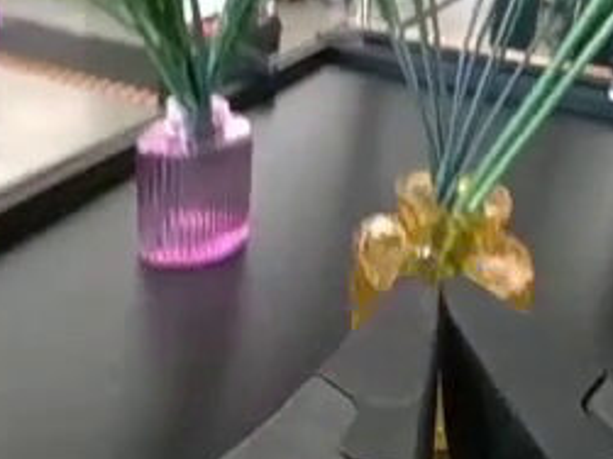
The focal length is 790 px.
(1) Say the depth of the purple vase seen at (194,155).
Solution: 0.408 m or so.
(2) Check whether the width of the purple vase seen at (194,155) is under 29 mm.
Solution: No
